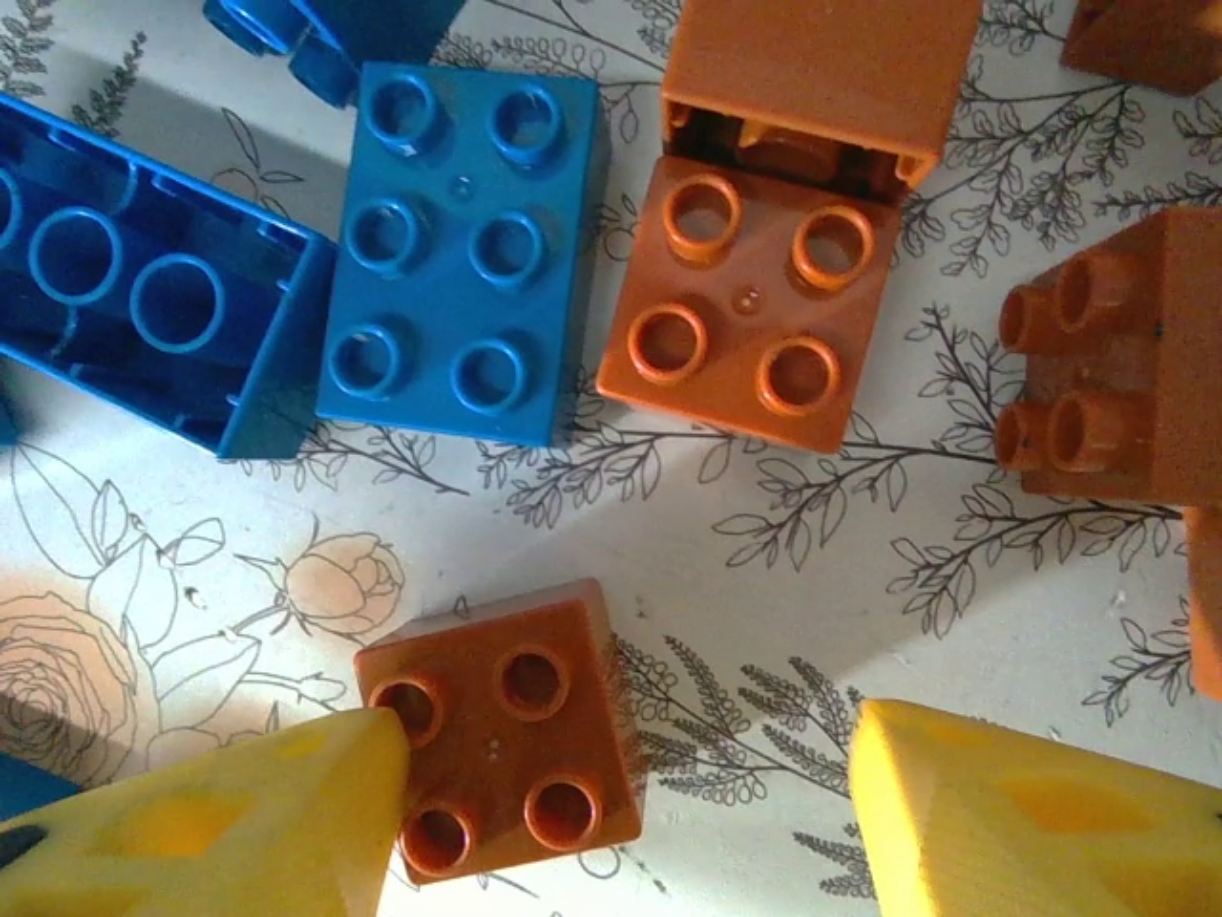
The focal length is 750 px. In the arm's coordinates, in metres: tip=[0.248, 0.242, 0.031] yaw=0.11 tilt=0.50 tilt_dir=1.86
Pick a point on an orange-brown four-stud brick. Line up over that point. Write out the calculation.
Orange-brown four-stud brick: pixel (753, 318)
Going straight down, the gripper lands at: (626, 742)
Offset right in the picture ≈ 0.017 m
Offset up in the picture ≈ 0.052 m
Picture right, in the arm's axes = (cos(yaw), sin(yaw)) = (cos(0.11), sin(0.11)) = (0.994, 0.110)
Picture up, in the arm's axes = (-sin(yaw), cos(yaw)) = (-0.110, 0.994)
Move = offset right · picture right + offset up · picture up = 0.017 · (0.994, 0.110) + 0.052 · (-0.110, 0.994) = (0.011, 0.054) m
Goal = tip + move = (0.248, 0.242) + (0.011, 0.054) = (0.259, 0.296) m
Distance to move = √(0.011² + 0.054²) = 0.055 m
Lined up already (within 0.02 m)? 0.055 ≥ 0.02, so no
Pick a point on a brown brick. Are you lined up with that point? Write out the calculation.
Brown brick: pixel (506, 751)
Going straight down, the gripper lands at: (626, 742)
Offset right in the picture ≈ -0.014 m
Offset up in the picture ≈ -0.001 m
Picture right, in the arm's axes = (cos(yaw), sin(yaw)) = (cos(0.11), sin(0.11)) = (0.994, 0.110)
Picture up, in the arm's axes = (-sin(yaw), cos(yaw)) = (-0.110, 0.994)
Move = offset right · picture right + offset up · picture up = -0.014 · (0.994, 0.110) + (-0.001) · (-0.110, 0.994) = (-0.014, -0.003) m
Goal = tip + move = (0.248, 0.242) + (-0.014, -0.003) = (0.234, 0.239) m
Distance to move = √((-0.014)² + (-0.003)²) = 0.014 m
Lined up (within 0.02 m)? 0.014 < 0.02, so yes
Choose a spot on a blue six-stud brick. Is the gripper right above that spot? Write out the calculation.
Blue six-stud brick: pixel (459, 249)
Going straight down, the gripper lands at: (626, 742)
Offset right in the picture ≈ -0.019 m
Offset up in the picture ≈ 0.062 m
Picture right, in the arm's axes = (cos(yaw), sin(yaw)) = (cos(0.11), sin(0.11)) = (0.994, 0.110)
Picture up, in the arm's axes = (-sin(yaw), cos(yaw)) = (-0.110, 0.994)
Move = offset right · picture right + offset up · picture up = -0.019 · (0.994, 0.110) + 0.062 · (-0.110, 0.994) = (-0.026, 0.060) m
Goal = tip + move = (0.248, 0.242) + (-0.026, 0.060) = (0.222, 0.302) m
Distance to move = √((-0.026)² + 0.060²) = 0.065 m
Lined up (within 0.02 m)? 0.065 ≥ 0.02, so no
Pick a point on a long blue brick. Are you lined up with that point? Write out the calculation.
Long blue brick: pixel (125, 268)
Going straight down, the gripper lands at: (626, 742)
Offset right in the picture ≈ -0.065 m
Offset up in the picture ≈ 0.062 m
Picture right, in the arm's axes = (cos(yaw), sin(yaw)) = (cos(0.11), sin(0.11)) = (0.994, 0.110)
Picture up, in the arm's axes = (-sin(yaw), cos(yaw)) = (-0.110, 0.994)
Move = offset right · picture right + offset up · picture up = -0.065 · (0.994, 0.110) + 0.062 · (-0.110, 0.994) = (-0.071, 0.054) m
Goal = tip + move = (0.248, 0.242) + (-0.071, 0.054) = (0.177, 0.296) m
Distance to move = √((-0.071)² + 0.054²) = 0.089 m
Lined up (within 0.02 m)? 0.089 ≥ 0.02, so no
